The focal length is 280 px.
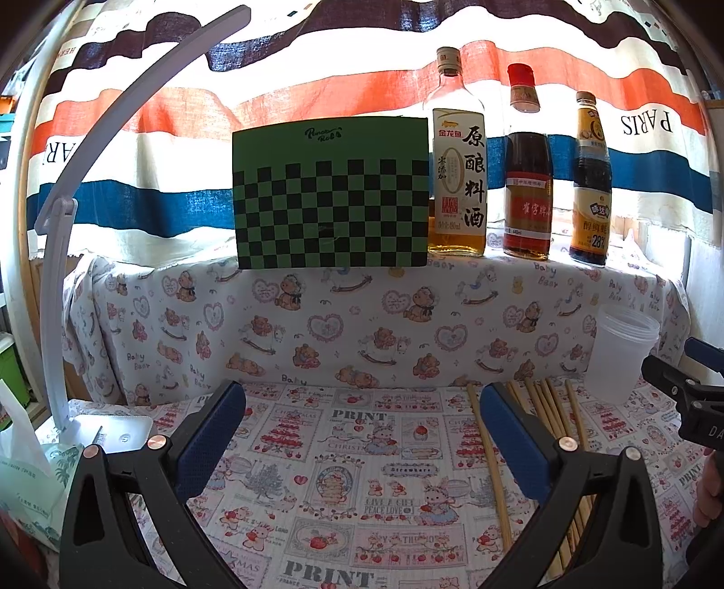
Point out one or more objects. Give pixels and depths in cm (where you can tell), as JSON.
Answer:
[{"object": "cup", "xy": [622, 356]}, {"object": "chopsticks", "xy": [491, 458], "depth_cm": 18.9}, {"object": "green checkered box", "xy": [332, 195], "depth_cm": 21.7}, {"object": "white desk lamp", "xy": [58, 281]}, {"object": "plastic bag", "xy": [26, 467]}]

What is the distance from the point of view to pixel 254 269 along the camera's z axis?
0.244 metres

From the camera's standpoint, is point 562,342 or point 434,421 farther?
point 562,342

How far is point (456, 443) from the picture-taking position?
0.214 m

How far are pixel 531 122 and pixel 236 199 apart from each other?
34.1cm

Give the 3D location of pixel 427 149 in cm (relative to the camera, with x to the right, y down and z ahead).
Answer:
(5.6, -12.6, 20.0)

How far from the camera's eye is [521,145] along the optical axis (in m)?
0.244

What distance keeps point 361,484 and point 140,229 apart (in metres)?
0.360

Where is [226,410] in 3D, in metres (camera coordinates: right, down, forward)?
(-0.049, 0.040, 0.089)

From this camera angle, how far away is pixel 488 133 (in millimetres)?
260

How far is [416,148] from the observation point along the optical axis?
0.656ft

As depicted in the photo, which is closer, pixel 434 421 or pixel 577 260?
pixel 434 421

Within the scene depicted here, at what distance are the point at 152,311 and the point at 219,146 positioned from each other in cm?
22.1

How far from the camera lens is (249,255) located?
0.238 metres

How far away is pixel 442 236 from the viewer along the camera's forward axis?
279 mm

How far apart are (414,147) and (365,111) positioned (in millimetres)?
173

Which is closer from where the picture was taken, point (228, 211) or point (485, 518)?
point (485, 518)

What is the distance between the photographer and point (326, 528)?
139 mm
